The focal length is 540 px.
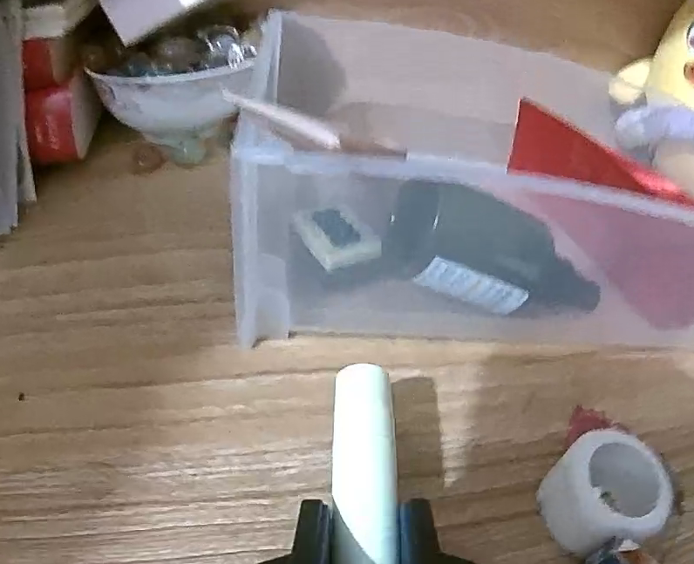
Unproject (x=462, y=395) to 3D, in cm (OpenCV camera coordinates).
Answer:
(4.1, 4.0, 18.4)

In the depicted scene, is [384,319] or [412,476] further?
[384,319]

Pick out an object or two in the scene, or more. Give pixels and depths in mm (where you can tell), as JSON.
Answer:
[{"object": "white roll", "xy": [613, 490]}, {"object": "pale green tube", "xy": [363, 447], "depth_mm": 126}, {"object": "bowl", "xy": [166, 89], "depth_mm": 247}, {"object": "red packet", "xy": [646, 237], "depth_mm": 165}, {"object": "clear plastic box", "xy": [455, 326]}, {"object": "dark bottle", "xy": [480, 254], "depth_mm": 170}]

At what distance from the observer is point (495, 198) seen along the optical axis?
153mm

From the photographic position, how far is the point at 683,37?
311 millimetres

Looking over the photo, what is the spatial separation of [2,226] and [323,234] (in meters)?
0.173

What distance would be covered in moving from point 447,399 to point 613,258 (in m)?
0.079

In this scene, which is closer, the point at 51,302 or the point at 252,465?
the point at 252,465

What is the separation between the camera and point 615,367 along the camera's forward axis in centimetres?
20.4

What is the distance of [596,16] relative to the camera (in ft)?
1.177

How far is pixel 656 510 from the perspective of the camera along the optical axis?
127 millimetres

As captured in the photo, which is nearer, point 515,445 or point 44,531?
point 44,531

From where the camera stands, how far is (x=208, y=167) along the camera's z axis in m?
0.280

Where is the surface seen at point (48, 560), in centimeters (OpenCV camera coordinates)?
(-8.8, 7.5, 12.1)

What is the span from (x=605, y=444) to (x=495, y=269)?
0.068 meters

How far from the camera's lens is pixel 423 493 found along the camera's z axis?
153mm

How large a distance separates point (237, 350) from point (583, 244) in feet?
0.413

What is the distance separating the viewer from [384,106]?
29.6 cm
